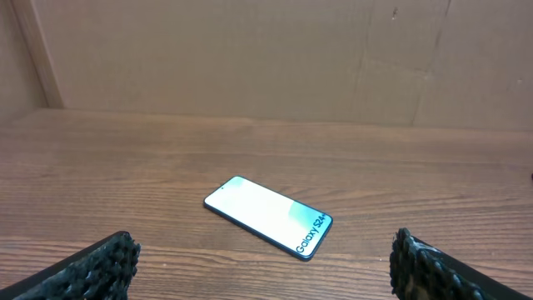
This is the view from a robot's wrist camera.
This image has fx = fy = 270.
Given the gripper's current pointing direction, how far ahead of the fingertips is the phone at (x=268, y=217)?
around 19.4 centimeters
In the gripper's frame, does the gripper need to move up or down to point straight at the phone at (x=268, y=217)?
down
